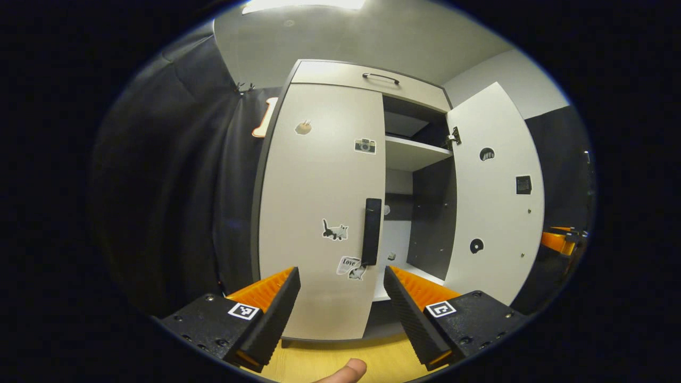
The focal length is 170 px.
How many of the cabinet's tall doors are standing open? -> Just one
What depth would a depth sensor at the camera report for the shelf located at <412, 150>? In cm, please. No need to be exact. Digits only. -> 43
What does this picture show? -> A wide-angle view shows a pale cabinet with one door standing open and the black and orange jaws of a gripper in front of it.
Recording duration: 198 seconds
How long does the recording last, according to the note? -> The recording lasts 198 seconds.
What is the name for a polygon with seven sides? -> A heptagon
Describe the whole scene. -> A pale cabinet with stickers on its doors stands against dark hanging fabric, with its right door open to show the shelving inside. Two black and orange gripper jaws reach in from the bottom, each with a black and white square marker. A fingertip shows at the bottom edge, over a yellowish wooden surface.
